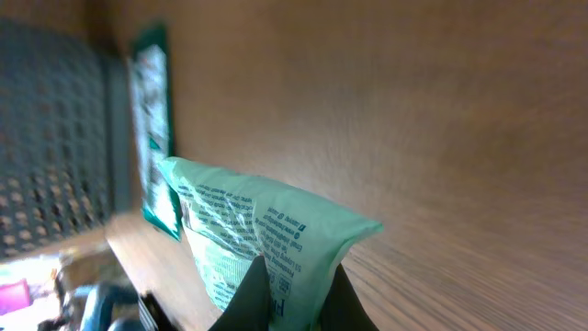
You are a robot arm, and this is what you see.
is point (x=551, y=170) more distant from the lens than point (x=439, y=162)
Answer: nope
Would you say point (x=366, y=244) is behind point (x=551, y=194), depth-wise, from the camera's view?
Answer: yep
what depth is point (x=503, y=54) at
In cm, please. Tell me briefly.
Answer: Estimated at 13.7 centimeters.
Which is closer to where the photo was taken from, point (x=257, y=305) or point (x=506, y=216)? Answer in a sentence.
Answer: That would be point (x=257, y=305).
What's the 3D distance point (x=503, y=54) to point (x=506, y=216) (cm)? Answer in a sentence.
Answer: It comes to 7.7 centimeters.
